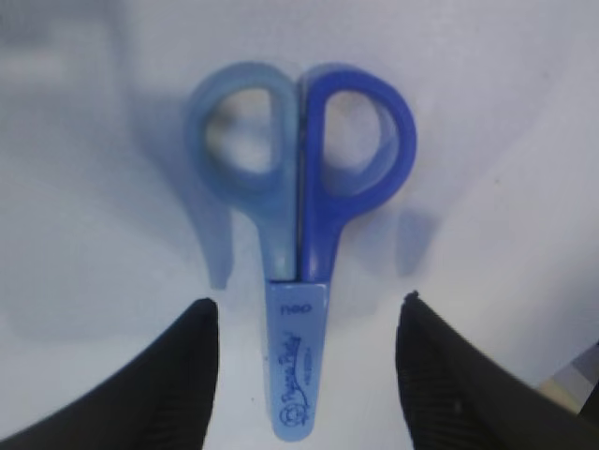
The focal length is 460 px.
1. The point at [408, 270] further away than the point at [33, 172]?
Yes.
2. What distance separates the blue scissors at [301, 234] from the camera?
Roughly 11.5 cm.
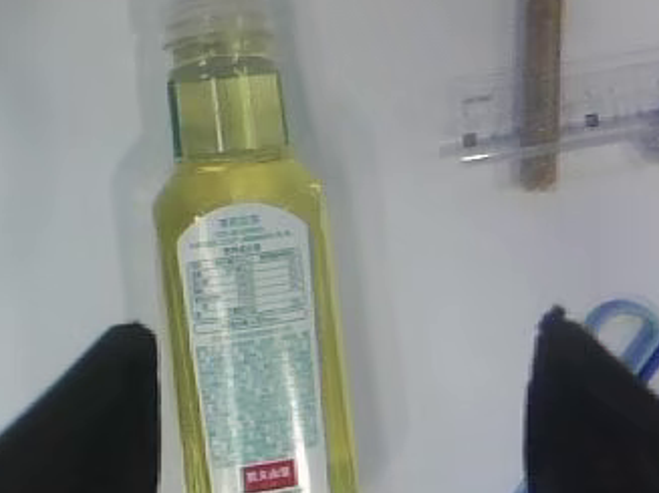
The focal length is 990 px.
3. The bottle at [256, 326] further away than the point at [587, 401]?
Yes.
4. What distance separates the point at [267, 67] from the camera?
Roughly 34.7 cm.
